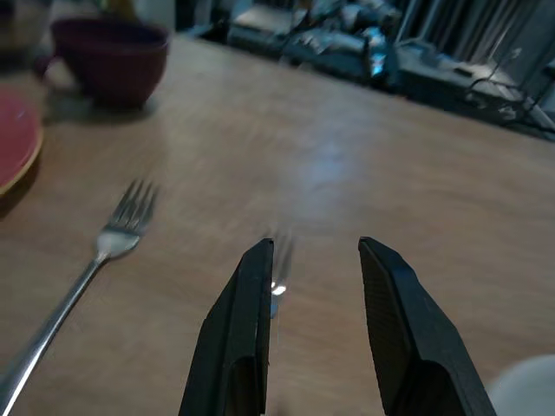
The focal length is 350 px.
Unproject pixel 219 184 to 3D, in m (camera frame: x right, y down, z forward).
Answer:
(-0.047, -0.015, 0.284)

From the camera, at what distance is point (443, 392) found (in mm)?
62

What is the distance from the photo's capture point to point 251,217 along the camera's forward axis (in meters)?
0.259

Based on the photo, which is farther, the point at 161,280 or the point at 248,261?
the point at 161,280

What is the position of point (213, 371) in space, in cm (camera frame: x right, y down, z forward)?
(-1.1, 2.9, 6.1)

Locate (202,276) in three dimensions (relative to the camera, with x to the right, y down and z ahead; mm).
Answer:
(-45, 43, 207)

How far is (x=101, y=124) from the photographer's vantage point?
31.4cm

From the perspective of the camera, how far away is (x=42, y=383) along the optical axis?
146 millimetres

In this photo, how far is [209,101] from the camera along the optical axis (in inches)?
15.73

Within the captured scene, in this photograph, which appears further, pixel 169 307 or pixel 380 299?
pixel 169 307

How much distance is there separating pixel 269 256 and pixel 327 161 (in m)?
0.267

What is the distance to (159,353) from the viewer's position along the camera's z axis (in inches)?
6.52

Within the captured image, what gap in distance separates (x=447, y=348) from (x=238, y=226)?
19.2 cm

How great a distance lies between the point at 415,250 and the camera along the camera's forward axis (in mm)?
266

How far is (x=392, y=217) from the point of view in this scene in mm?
294

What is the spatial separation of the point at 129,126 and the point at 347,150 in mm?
216

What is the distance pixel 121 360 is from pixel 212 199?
0.130 metres

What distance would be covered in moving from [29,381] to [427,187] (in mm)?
327

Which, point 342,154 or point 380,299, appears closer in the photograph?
point 380,299

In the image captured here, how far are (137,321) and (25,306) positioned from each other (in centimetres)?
5.3

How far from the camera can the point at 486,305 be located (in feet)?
0.764

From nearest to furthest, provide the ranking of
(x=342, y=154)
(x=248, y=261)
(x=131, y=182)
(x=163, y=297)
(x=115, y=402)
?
(x=248, y=261) < (x=115, y=402) < (x=163, y=297) < (x=131, y=182) < (x=342, y=154)

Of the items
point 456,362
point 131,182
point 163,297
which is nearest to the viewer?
point 456,362
